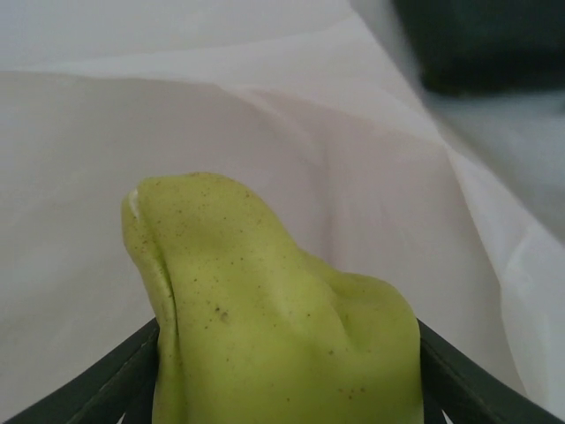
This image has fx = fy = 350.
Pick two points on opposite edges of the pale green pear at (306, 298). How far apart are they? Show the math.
Physical size ~ 6.1 cm
Endpoints: (150, 298), (403, 298)
Size in pixels = 403 - 150 = 253 px
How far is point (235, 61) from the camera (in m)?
0.216
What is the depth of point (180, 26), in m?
0.220
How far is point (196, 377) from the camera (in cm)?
7.0
